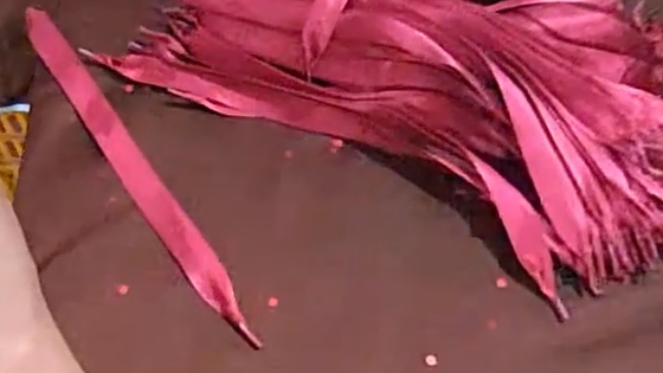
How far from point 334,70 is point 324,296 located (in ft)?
0.46

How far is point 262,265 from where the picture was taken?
39.7cm

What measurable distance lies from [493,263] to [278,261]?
0.382 ft

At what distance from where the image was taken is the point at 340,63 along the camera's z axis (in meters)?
0.43

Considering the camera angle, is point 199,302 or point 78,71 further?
point 78,71

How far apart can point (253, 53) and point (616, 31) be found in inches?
8.84

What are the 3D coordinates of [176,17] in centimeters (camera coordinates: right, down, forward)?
(-10.3, -11.3, 44.7)

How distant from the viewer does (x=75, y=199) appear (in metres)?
0.38

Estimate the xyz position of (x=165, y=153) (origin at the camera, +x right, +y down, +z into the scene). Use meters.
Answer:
(-0.103, -0.020, 0.420)

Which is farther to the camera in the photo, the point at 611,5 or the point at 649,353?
the point at 611,5

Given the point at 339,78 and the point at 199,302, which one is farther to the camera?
the point at 339,78

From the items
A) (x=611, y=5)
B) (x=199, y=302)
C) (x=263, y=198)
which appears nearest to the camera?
(x=199, y=302)

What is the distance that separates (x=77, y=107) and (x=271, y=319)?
0.18m

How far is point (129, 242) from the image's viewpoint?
1.230 ft

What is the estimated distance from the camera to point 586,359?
377 millimetres

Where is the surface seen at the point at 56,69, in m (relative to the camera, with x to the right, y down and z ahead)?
(-0.179, -0.076, 0.430)

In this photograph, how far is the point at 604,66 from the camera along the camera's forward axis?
0.42 m

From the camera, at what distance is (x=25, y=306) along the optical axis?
28.0cm

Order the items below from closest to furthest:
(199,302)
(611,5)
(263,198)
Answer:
(199,302), (263,198), (611,5)

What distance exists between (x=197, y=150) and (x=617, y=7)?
27.9cm

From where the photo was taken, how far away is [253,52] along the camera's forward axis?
17.21 inches

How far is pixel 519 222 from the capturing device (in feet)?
1.30

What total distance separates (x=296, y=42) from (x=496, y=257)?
17.5 cm
